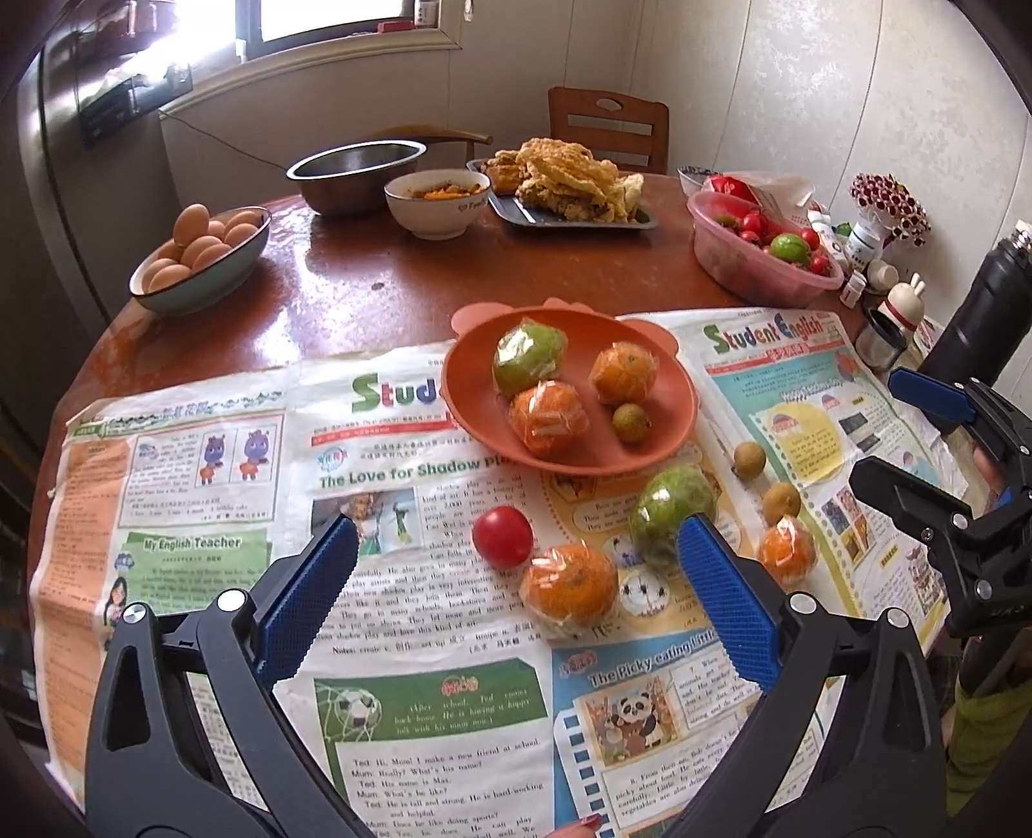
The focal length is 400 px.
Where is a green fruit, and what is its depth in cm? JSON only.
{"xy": [528, 356], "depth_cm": 22.4}
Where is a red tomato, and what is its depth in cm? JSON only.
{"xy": [503, 536], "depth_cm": 17.4}
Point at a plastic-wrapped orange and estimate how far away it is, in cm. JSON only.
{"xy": [625, 370], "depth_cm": 22.8}
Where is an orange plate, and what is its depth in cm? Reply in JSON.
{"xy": [478, 405], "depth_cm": 23.4}
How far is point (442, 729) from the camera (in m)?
0.130
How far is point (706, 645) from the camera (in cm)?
16.0
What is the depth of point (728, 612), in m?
0.075
